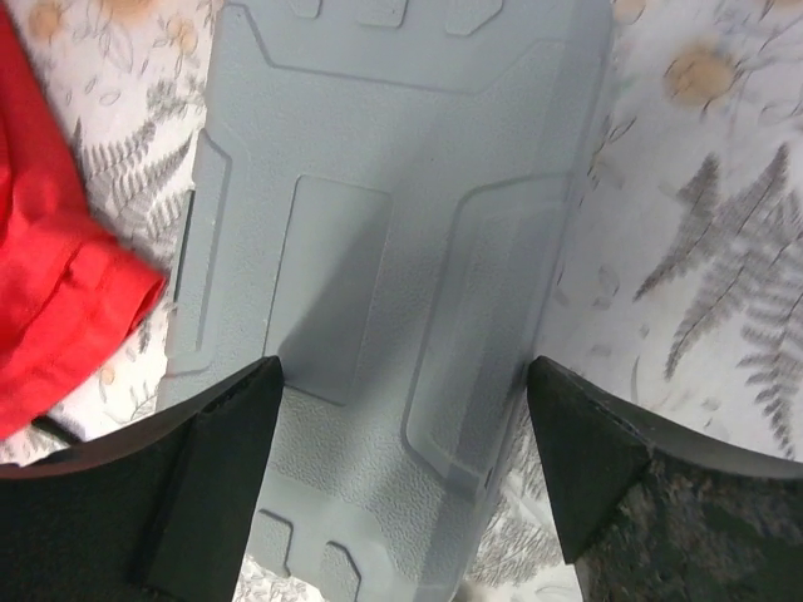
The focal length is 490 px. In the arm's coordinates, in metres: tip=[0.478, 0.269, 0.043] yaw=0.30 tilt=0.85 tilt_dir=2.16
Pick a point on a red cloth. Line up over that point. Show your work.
Red cloth: at (77, 294)
Going straight down, the gripper lands at: (403, 368)
Offset right in the image ≈ -0.171 m
Offset up in the image ≈ 0.020 m
Image right, in the arm's axes = (cos(yaw), sin(yaw)) = (cos(0.30), sin(0.30)) = (0.955, 0.296)
Image up, in the arm's axes = (-sin(yaw), cos(yaw)) = (-0.296, 0.955)
Move = offset right × image right + offset up × image up = -0.171 × (0.955, 0.296) + 0.020 × (-0.296, 0.955) = (-0.169, -0.032) m
Target = tip + move = (0.478, 0.269) + (-0.169, -0.032) = (0.309, 0.237) m
Distance to move = √((-0.169)² + (-0.032)²) = 0.172 m
Lined up already (within 0.02 m)? 0.172 ≥ 0.02, so no
